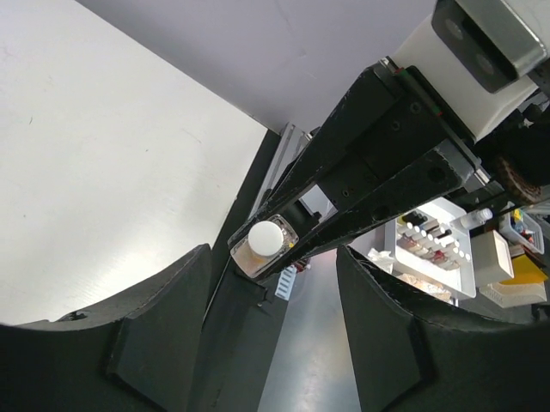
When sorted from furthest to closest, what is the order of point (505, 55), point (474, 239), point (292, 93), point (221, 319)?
point (474, 239) > point (292, 93) > point (221, 319) > point (505, 55)

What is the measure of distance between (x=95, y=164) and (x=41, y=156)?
2.91 inches

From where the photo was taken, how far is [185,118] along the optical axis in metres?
0.669

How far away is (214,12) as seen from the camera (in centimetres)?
65.0

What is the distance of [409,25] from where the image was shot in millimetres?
573

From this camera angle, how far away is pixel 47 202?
19.17 inches

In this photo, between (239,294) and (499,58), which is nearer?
(499,58)

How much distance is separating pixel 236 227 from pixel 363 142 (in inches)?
17.99

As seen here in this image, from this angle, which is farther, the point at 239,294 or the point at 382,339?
the point at 239,294

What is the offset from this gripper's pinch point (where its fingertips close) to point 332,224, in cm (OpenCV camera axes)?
(3.2, -1.0, 3.7)

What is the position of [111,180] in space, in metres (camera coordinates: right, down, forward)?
(-0.269, -0.050, 0.546)

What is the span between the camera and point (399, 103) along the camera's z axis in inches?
6.62

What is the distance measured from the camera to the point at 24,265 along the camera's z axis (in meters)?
0.443

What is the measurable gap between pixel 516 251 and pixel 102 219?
2450 mm

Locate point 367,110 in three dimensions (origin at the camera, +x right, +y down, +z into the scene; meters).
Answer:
(0.045, -0.050, 0.167)

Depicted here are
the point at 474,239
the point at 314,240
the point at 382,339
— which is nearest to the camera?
the point at 382,339

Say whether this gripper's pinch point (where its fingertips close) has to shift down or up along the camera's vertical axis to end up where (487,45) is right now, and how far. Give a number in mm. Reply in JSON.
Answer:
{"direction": "up", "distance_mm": 77}

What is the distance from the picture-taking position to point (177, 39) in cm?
71.8

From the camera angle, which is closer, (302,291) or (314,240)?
(314,240)

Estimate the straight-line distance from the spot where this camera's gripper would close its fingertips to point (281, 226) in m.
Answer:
0.043

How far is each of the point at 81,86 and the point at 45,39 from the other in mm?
107

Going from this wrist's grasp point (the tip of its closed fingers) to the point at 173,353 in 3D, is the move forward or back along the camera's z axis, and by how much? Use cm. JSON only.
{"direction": "back", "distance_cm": 5.6}

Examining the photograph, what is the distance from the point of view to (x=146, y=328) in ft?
0.246

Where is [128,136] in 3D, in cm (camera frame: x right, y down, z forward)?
(-26.2, -13.3, 59.2)

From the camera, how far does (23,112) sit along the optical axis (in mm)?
520

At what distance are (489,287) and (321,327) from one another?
6.846ft

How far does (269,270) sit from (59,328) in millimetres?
143
